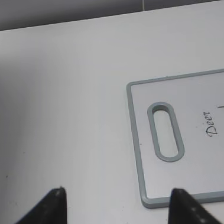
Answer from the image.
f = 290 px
how much further does the gripper need to advance to be level with the board @ [157, 196]
Reply in plain English.
=> About 8.0 inches, forward only.
What lateral correction lines the TCP up with the board @ [157, 196]? Reply in plain English.
=> For the board @ [157, 196]: 2.1 inches to the right.
